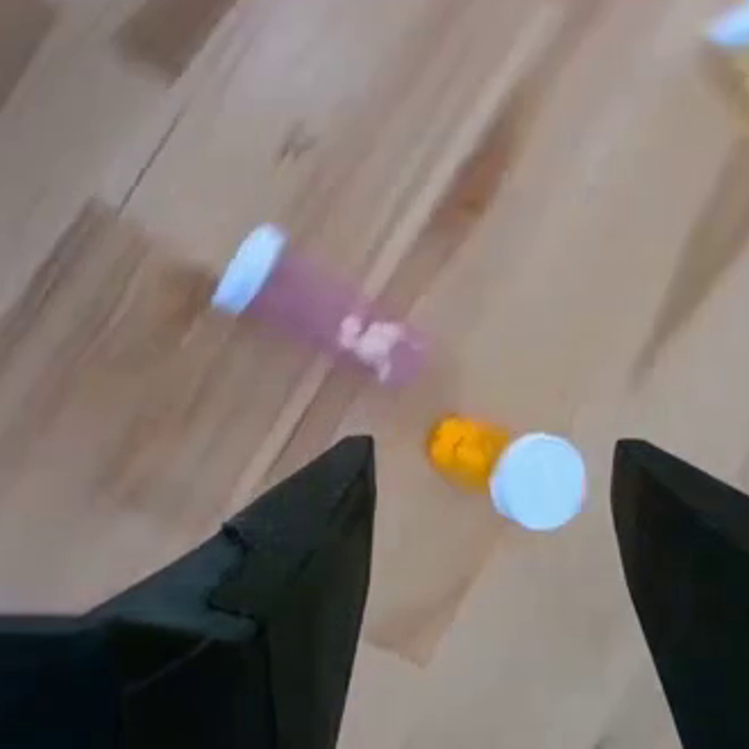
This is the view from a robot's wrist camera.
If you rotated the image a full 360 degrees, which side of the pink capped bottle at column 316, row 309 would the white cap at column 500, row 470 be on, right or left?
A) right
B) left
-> A
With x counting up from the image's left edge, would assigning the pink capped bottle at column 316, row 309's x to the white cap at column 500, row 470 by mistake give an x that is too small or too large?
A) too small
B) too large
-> A
